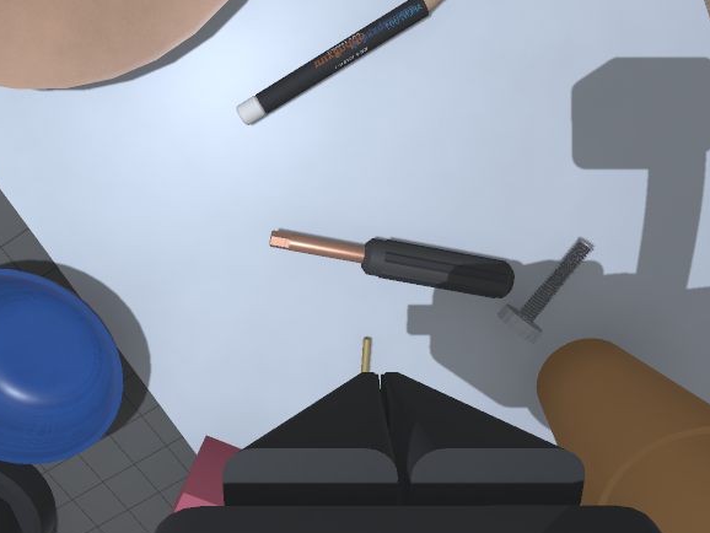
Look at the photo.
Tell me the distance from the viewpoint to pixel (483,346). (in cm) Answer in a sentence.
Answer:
It's roughly 32.3 centimetres from the lens.
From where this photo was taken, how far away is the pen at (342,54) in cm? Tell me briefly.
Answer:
Looks like 26.6 centimetres.
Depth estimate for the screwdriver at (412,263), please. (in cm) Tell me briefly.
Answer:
Roughly 28.6 centimetres.
